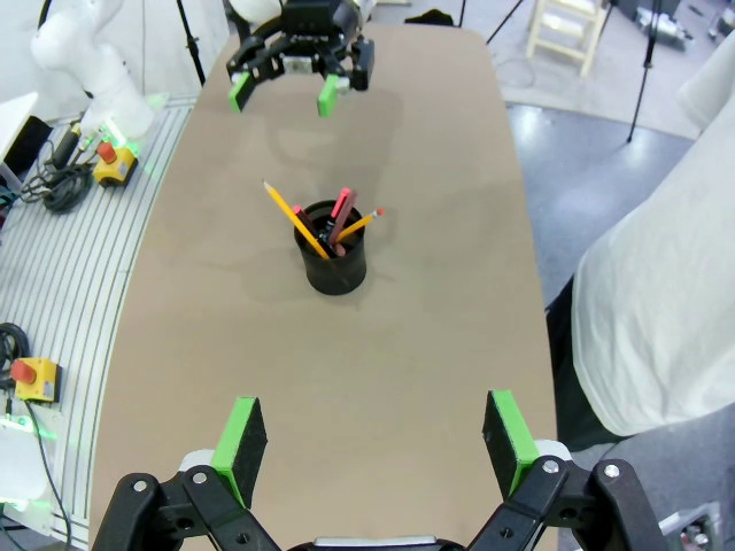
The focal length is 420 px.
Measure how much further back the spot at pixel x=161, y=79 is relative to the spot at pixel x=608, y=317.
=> I'd say 23.0 in.
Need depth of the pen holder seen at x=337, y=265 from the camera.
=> Maybe 19.0 in.
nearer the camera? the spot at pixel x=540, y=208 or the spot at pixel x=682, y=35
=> The spot at pixel x=540, y=208 is in front.
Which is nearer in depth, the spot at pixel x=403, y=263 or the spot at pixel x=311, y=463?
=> The spot at pixel x=311, y=463 is the nearer one.
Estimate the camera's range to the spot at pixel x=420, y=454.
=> About 18.1 in from the camera.
